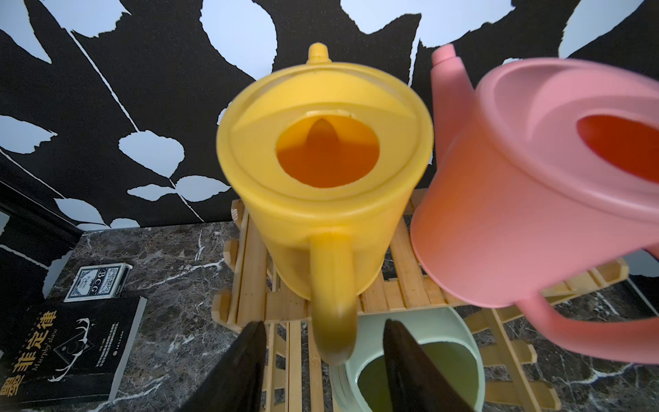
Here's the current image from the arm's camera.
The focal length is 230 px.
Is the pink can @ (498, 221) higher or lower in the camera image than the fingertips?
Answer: Higher.
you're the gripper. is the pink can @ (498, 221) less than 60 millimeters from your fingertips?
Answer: No.
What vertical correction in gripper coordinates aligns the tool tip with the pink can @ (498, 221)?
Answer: 30 millimeters up.
